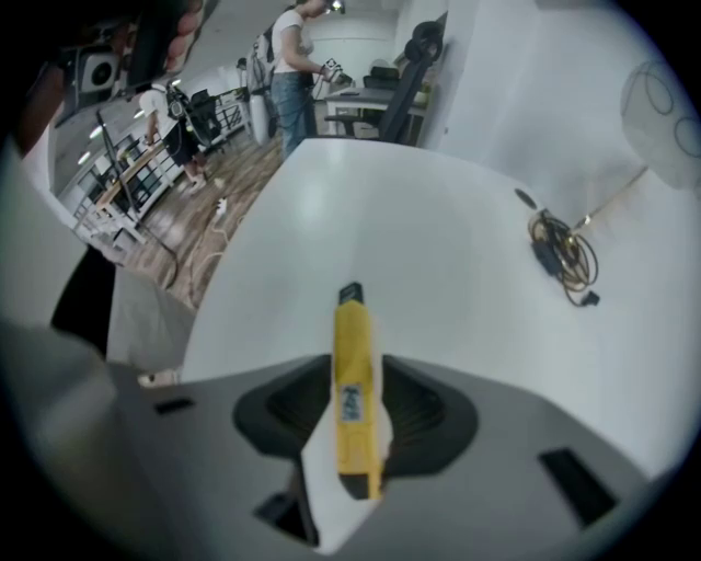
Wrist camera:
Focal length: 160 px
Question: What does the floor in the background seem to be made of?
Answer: It seems to be made of wood or wood-look planks.

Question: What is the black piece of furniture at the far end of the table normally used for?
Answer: Sitting on

Question: From the camera's point of view, which is nearer: the spot at <458, 350> or the spot at <483, 299>?
Answer: The spot at <458, 350>

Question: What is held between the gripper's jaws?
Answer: A yellow and black object

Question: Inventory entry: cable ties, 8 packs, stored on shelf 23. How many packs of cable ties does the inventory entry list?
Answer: The entry lists 8 packs of cable ties.

Question: i need the depth for the white table located at <438, 218>
Answer: About 19.5 cm

